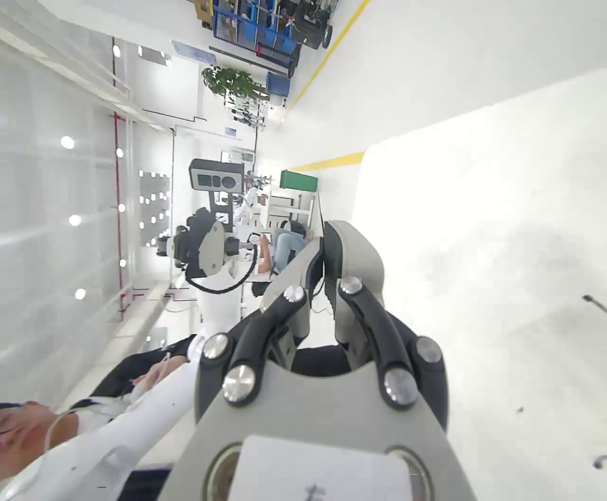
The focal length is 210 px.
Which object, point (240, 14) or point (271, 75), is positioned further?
point (271, 75)

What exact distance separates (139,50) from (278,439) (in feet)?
25.605

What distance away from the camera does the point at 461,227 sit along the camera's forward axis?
33.1 cm

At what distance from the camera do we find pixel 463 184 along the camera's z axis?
336 mm

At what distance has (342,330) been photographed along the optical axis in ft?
0.308

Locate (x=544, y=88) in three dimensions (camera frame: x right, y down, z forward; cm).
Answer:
(26.7, -17.5, 25.2)

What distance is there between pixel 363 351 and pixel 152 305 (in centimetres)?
821.8

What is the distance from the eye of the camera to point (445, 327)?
340 millimetres

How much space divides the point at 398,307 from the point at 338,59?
10.446 feet

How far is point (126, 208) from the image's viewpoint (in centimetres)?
582.2

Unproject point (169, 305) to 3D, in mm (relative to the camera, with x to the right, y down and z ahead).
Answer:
(-4608, 2141, 6359)

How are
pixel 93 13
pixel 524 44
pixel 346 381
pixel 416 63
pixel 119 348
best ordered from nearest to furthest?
pixel 346 381
pixel 524 44
pixel 416 63
pixel 93 13
pixel 119 348

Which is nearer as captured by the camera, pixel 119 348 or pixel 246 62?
pixel 246 62

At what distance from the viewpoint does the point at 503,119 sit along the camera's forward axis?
0.290 meters

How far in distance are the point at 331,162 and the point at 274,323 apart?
2664 mm

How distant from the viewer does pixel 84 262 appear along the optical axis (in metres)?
4.759

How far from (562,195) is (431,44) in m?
1.621

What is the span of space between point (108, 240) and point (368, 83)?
22.947 ft

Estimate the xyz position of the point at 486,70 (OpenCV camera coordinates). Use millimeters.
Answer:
(783, -777, 1001)

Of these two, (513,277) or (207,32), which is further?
(207,32)

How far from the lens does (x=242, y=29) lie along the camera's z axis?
12.688 feet

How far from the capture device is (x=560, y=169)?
23.5 centimetres

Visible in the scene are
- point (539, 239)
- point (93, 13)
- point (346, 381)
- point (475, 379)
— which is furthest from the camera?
point (93, 13)
